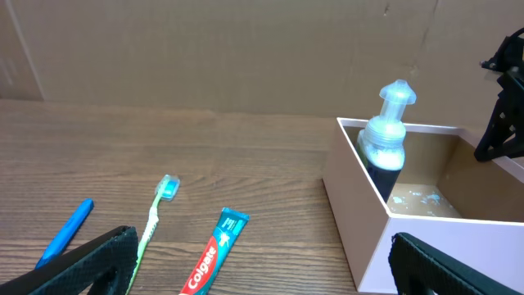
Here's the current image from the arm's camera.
> whats the distance gripper tips -> the toothpaste tube seen at <233, 220>
Options: 0.228 meters | 0.106 meters | 0.488 meters
0.228 meters
> Depth estimate for the green toothbrush seen at <168, 185>, please.
Options: 0.561 meters | 0.877 meters | 0.358 meters
0.358 meters
> what sideways move puts the gripper in line with the green toothbrush seen at <168, 185>?
Options: left 0.128 meters | right 0.128 meters
left 0.128 meters
